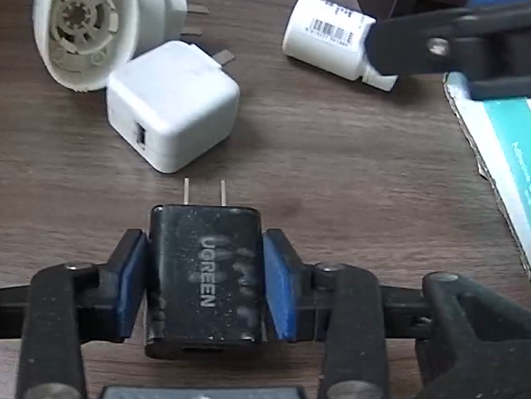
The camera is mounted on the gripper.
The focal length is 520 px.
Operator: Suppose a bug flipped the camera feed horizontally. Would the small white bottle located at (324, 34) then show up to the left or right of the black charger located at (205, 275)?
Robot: Left.
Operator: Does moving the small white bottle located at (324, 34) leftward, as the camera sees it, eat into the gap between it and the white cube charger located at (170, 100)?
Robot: Yes.
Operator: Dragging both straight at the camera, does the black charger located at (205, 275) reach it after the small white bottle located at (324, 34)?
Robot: No.
